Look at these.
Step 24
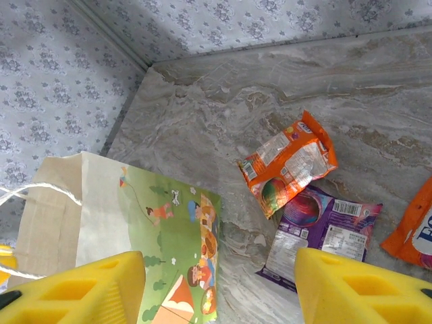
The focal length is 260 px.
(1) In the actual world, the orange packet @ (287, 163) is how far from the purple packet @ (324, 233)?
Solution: Estimated: 12.1 centimeters.
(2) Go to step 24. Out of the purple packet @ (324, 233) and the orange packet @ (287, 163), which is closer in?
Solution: That's the purple packet.
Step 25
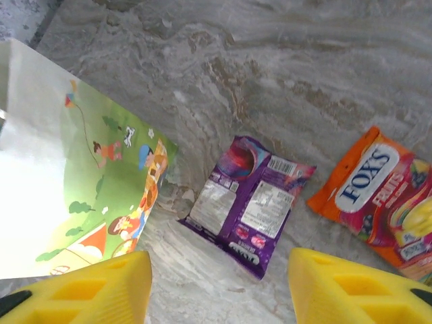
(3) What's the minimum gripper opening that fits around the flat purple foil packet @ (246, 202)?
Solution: The flat purple foil packet @ (246, 202): about 12.2 centimeters.
